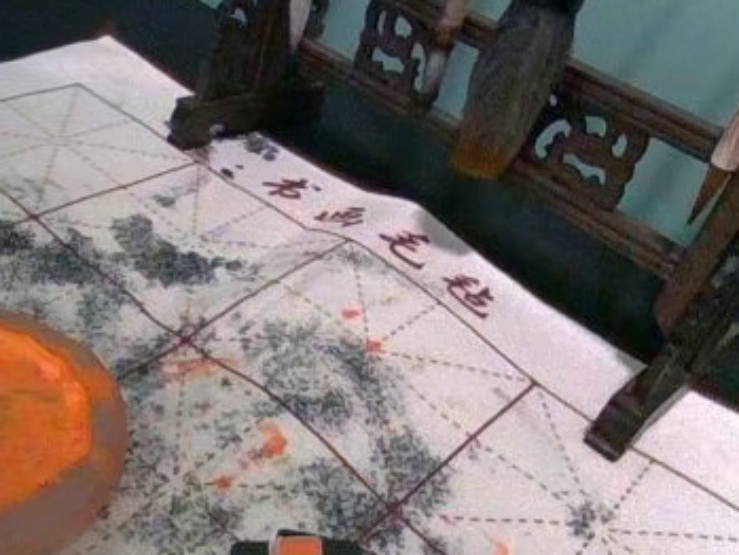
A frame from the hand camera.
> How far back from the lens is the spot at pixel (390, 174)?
0.447 m.
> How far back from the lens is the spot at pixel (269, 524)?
0.248 m.
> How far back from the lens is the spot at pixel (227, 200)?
0.394 m.
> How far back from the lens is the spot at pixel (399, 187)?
0.438 m.
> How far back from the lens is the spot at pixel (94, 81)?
0.459 m.
